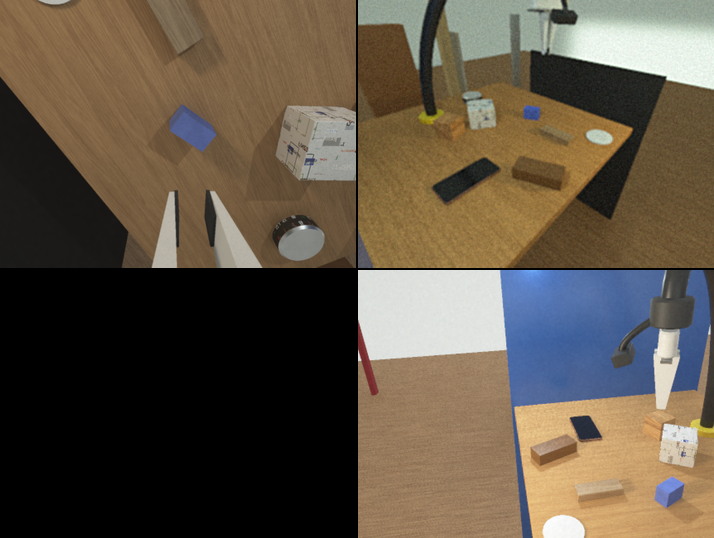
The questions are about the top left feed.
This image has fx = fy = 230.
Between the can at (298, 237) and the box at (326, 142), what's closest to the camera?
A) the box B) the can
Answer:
A
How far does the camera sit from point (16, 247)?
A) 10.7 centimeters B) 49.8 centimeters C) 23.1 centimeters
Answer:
B
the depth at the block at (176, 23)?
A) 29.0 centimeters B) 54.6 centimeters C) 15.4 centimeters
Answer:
A
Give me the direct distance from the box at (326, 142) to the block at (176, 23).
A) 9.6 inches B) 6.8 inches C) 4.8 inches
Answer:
A
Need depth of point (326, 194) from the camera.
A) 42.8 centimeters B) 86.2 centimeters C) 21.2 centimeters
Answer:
A
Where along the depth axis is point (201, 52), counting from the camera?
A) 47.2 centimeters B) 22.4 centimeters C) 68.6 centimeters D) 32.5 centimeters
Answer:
D
